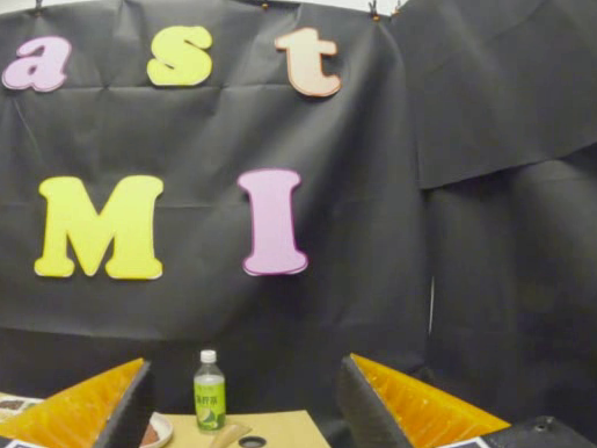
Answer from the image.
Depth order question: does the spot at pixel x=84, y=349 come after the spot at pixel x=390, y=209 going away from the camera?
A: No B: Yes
A: No
